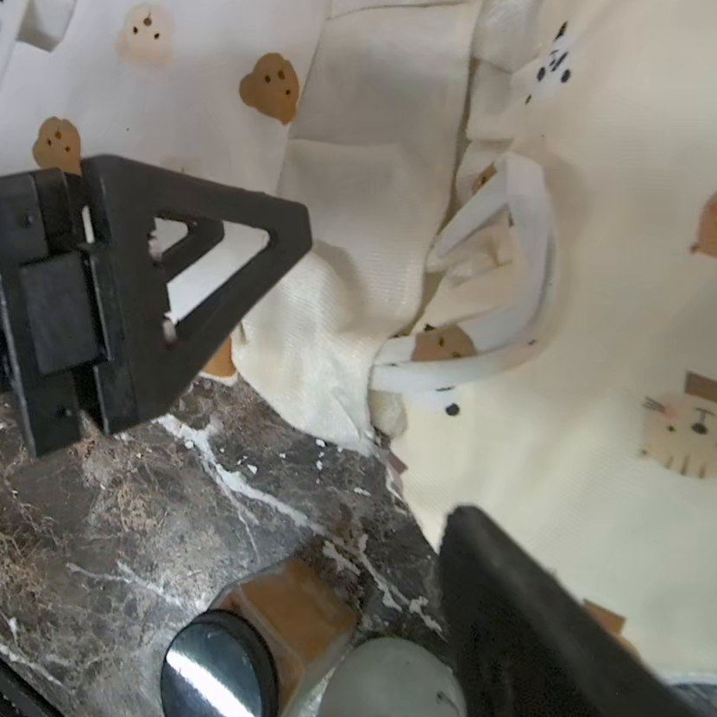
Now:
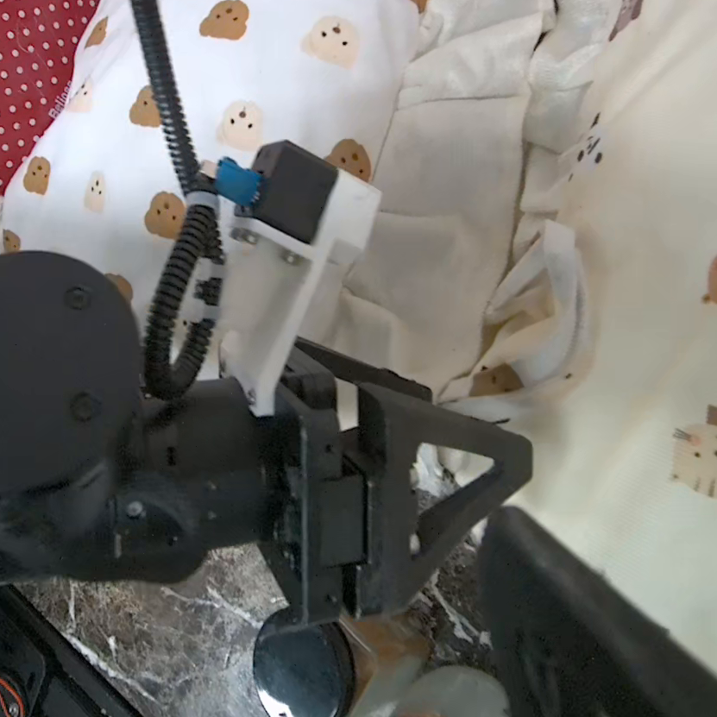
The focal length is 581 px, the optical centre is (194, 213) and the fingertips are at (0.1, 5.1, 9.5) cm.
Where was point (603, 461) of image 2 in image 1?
[563, 435]
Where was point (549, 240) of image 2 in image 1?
[511, 177]
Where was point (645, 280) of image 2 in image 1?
[624, 227]
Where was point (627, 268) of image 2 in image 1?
[601, 211]
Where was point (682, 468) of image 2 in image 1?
[653, 442]
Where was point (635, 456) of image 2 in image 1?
[600, 429]
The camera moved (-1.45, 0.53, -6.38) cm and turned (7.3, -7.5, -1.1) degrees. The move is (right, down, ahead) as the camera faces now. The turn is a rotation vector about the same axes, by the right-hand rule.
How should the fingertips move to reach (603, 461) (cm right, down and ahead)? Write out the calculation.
Match in image 1: (563, 435)
Lens distortion: small
Corrected for the turn = (563, 435) rotated by (-7.3, 7.5, 1.1) degrees = (704, 563)
Disparity in y = 563 - 461 = 102 px
Pixels from centre = 563 - 213 = 350 px
Depth = (focal length · move down - pixels from centre · move ahead) / disparity = (581 · 0.53 - 350 · (-6.38)) / 102 = (307.93 - (-2233)) / 102 = 2540.93 / 102 = 24.9 cm
Right of the camera ≈ 17.6 cm
Down from the camera ≈ 9.9 cm
From the fingertips = (right, down, depth) - fingertips = (17.6, 9.9, 24.9) - (0.1, 5.1, 9.5) = (17.5, 4.8, 15.4) cm
Between the fingers? no
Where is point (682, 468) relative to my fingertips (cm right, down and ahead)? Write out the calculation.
Match in image 1: (653, 442)
Lens distortion: small
Corrected for the turn = (653, 442) rotated by (-7.3, 7.5, 1.1) degrees = (825, 582)
Disparity in x = 825 - 682 = 143 px
Pixels from centre = 825 - 194 = 631 px
Depth = (focal length · move right - pixels from centre · move ahead) / disparity = (581 · (-1.45) - 631 · (-6.38)) / 143 = (-842.45 - (-4025.78)) / 143 = 3183.33 / 143 = 22.3 cm
Right of the camera ≈ 18.8 cm
Down from the camera ≈ 9.2 cm
From the fingertips = (right, down, depth) - fingertips = (18.8, 9.2, 22.3) - (0.1, 5.1, 9.5) = (18.7, 4.1, 12.8) cm
Between the fingers? no
